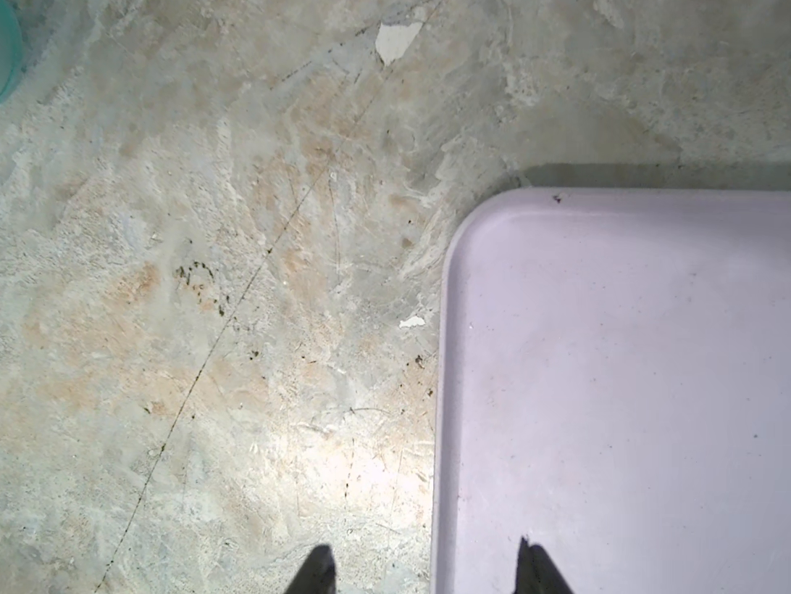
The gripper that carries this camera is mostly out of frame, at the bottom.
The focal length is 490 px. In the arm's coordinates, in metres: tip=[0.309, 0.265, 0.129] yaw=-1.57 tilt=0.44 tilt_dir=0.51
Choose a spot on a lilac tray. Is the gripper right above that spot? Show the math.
Lilac tray: pixel (768, 400)
Spot straight below the gripper: (479, 393)
Error right in the image ≈ 0.110 m
Error up in the image ≈ 0.003 m
Image right, in the arm's axes = (cos(yaw), sin(yaw)) = (cos(-1.57), sin(-1.57)) = (0.001, -1.000)
Image up, in the arm's axes = (-sin(yaw), cos(yaw)) = (1.000, 0.001)
Move = error right · image right + error up · image up = 0.110 · (0.001, -1.000) + 0.003 · (1.000, 0.001) = (0.003, -0.110) m
Target = tip + move = (0.309, 0.265) + (0.003, -0.110) = (0.312, 0.155) m
Length of the move = √(0.003² + (-0.110)²) = 0.110 m
Lined up (within 0.02 m)? 0.110 ≥ 0.02, so no
